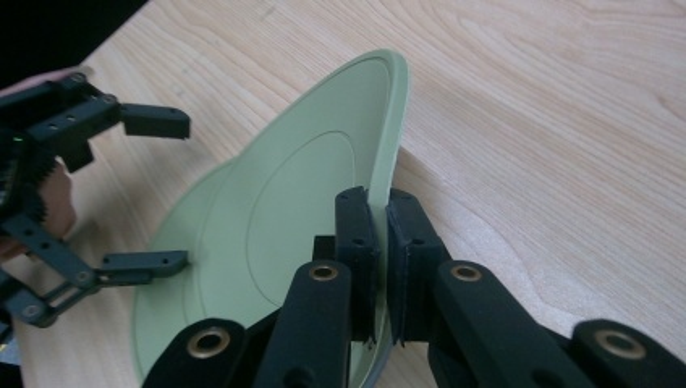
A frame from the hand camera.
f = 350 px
Q: Is pixel (662, 164) at less than 30 centimetres from the camera? Answer yes or no.
A: yes
Q: For this image, determine the depth of pixel (248, 214). Answer in centimeters.
A: ~19 centimetres
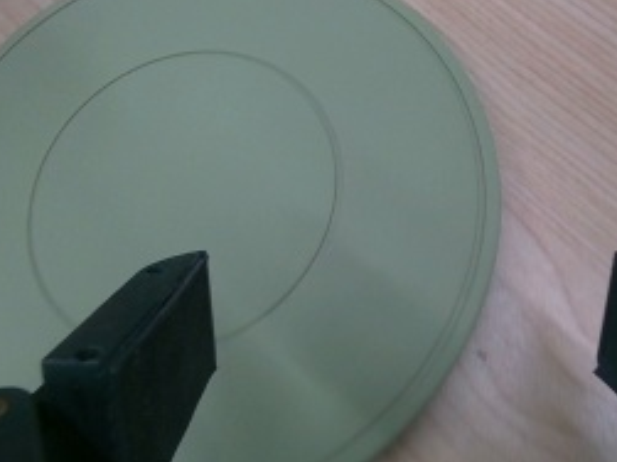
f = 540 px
Q: Is pixel (116, 355) at less than 8 centimetres from the camera? Answer yes or no.
A: yes
Q: For this image, determine the depth of pixel (414, 414). Answer in centimeters.
A: ~12 centimetres
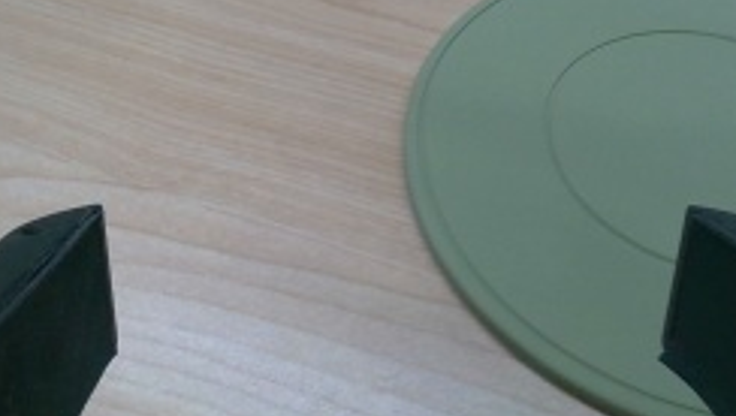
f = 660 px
Q: Is pixel (396, 131) at less than 12 centimetres from the camera? Answer yes or no.
A: no
Q: For this image, determine the depth of pixel (288, 269). Answer in centimeters.
A: ~17 centimetres
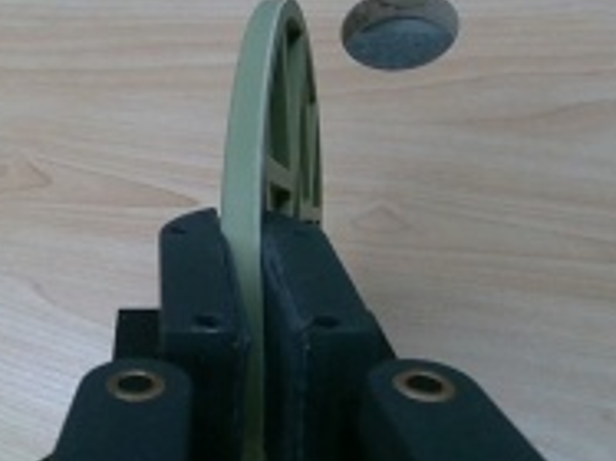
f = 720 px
Q: Is pixel (489, 232) at less than 66 centimetres from the camera? Answer yes or no.
A: yes
Q: For this image, determine the depth of pixel (219, 357). Answer in centimeters.
A: ~8 centimetres
